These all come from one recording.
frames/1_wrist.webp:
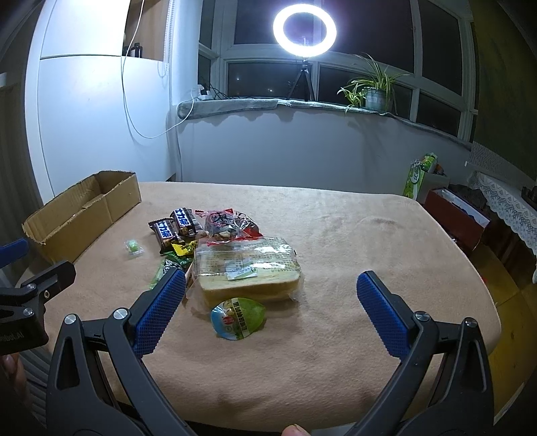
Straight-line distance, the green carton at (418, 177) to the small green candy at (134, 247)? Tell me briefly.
Roughly 102.6 centimetres.
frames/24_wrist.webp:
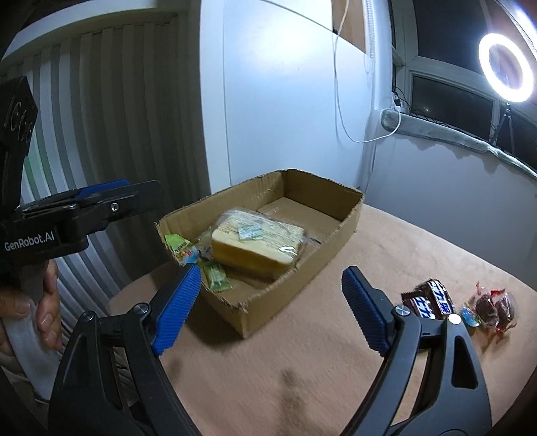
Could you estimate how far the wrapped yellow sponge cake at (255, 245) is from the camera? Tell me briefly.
The depth is 22.5 centimetres.
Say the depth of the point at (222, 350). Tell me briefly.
It's about 15.7 centimetres away.
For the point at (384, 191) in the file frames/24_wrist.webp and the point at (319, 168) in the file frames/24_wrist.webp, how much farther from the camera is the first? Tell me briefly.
Around 21.6 centimetres, I think.
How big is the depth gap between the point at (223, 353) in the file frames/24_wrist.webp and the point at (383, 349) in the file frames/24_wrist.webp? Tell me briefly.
That's about 9.7 centimetres.
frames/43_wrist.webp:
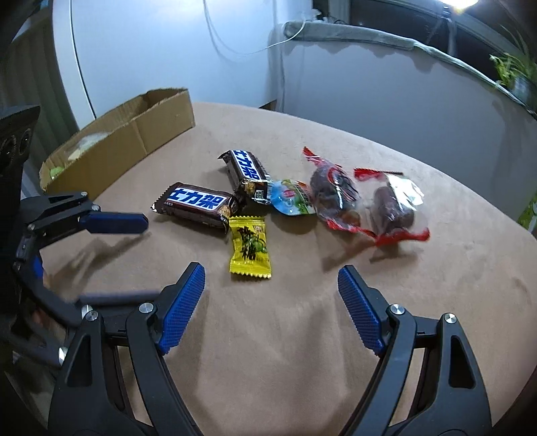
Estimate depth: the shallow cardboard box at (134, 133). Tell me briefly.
That's 20.8 centimetres.
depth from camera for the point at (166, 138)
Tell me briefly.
Maybe 25.9 centimetres.
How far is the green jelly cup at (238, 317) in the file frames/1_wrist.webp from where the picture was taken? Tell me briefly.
The green jelly cup at (238, 317) in the file frames/1_wrist.webp sits about 17.2 centimetres away.
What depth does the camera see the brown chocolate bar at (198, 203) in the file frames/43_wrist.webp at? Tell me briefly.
15.4 centimetres, roughly.
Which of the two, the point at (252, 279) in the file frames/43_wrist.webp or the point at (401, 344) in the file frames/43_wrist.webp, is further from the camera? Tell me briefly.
The more distant is the point at (252, 279) in the file frames/43_wrist.webp.
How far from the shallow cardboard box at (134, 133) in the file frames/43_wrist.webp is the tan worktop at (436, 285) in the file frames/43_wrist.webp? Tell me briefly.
Around 35.4 centimetres, point to point.
